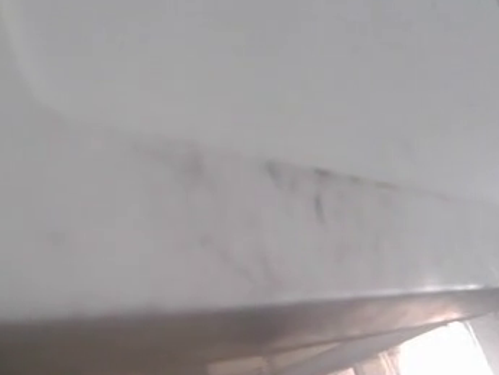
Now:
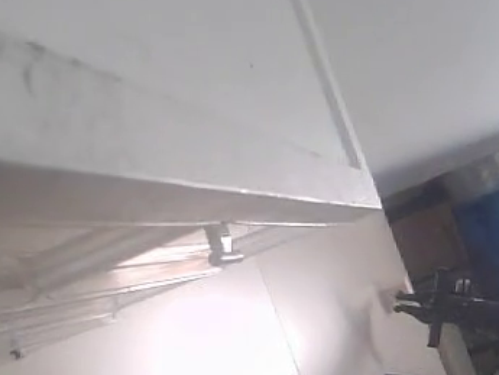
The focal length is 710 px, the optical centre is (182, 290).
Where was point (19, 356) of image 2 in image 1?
out of view
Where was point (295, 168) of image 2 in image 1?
out of view
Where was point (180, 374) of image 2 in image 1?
out of view
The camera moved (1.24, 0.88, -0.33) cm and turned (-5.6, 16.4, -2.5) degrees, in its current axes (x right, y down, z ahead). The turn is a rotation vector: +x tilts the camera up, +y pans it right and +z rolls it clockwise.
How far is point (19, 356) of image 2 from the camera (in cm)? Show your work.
In image 1: out of view, so can't triangulate
Depth by eye ~ 45.2 cm
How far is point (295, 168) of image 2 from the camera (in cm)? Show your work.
In image 1: out of view, so can't triangulate
Depth by eye ~ 22.7 cm
